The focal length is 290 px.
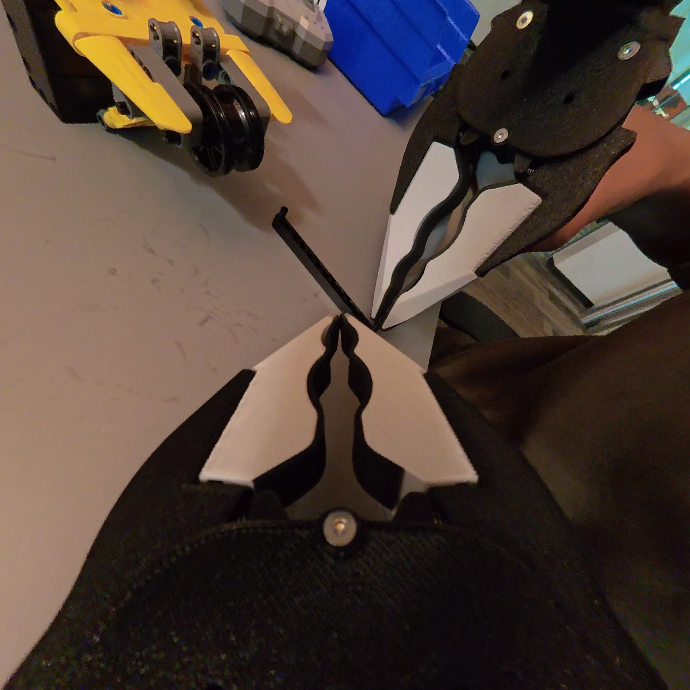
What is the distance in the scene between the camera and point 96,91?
0.484ft

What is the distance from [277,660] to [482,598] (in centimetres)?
3.0

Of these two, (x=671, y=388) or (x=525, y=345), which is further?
(x=525, y=345)

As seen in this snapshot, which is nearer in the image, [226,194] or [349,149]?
[226,194]

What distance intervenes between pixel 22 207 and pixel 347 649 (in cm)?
19.5

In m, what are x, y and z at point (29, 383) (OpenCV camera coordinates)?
(-0.116, 0.014, 0.107)

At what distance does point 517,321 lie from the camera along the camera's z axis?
1972 millimetres

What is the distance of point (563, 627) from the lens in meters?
0.04

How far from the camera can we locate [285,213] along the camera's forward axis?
0.648 ft

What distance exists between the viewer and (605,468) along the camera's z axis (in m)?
0.15

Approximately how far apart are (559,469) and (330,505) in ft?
0.44

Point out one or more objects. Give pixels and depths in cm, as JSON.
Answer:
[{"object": "grey block", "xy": [284, 26], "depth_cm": 26.5}, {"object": "blue bin", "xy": [392, 48], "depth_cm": 30.3}, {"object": "black wheel", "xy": [228, 130], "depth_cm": 11.0}, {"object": "beam", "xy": [309, 257], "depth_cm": 19.8}]

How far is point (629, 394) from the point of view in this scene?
164 millimetres

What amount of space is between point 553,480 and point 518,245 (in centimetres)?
13.2

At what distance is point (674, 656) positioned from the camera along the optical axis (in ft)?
0.35

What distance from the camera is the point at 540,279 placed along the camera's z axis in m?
2.52

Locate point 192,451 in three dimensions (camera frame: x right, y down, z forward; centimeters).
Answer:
(-3.7, 2.6, 7.0)

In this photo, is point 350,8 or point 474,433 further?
point 350,8
